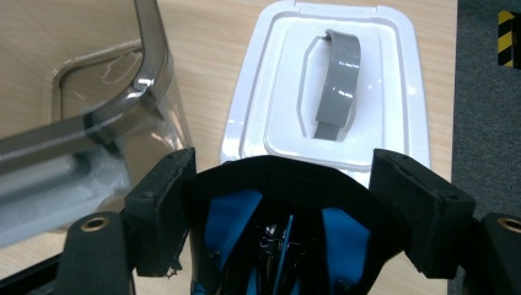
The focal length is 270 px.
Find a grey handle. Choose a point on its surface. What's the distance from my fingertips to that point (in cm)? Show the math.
Where the fingertips would meet: at (281, 162), depth ≈ 11.2 cm
Grey handle: at (337, 86), depth ≈ 21.4 cm
Ahead = object depth - fingertip depth = 21.4 - 11.2 = 10.2 cm
Right of the fingertips ≈ 5.3 cm
Down from the fingertips ≈ -5.5 cm
Distance = √(ahead² + right² + down²) = √(10.2² + 5.3² + (-5.5)²) = 12.7 cm
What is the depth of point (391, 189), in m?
0.085
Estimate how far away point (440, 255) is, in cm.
6.7
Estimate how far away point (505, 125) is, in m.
0.890
